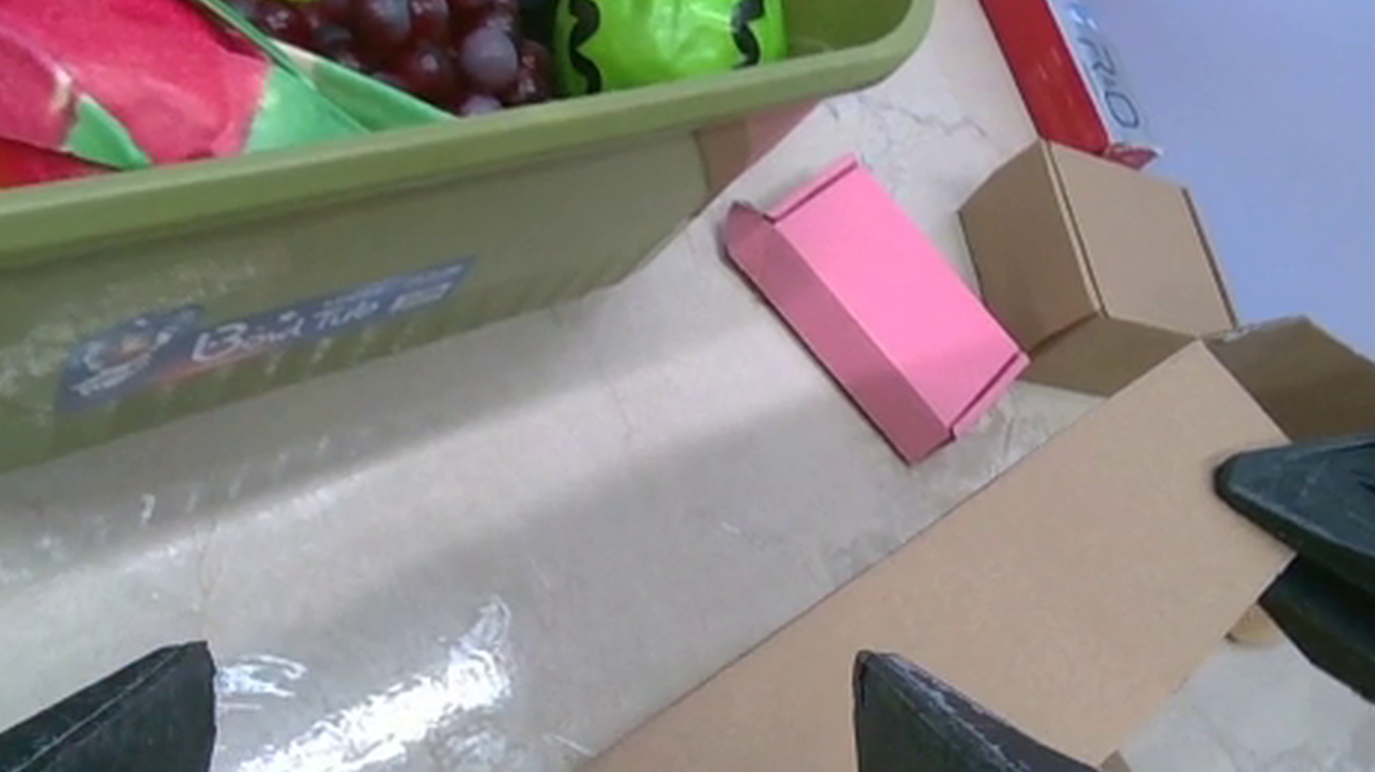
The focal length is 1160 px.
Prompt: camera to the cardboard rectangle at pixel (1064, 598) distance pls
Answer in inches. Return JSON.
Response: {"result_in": 9.7}

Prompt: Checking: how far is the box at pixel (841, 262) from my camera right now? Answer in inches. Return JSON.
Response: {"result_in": 20.2}

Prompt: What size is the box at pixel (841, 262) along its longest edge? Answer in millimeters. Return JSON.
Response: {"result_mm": 128}

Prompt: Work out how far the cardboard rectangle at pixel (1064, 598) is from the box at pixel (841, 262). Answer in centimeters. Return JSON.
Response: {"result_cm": 29.3}

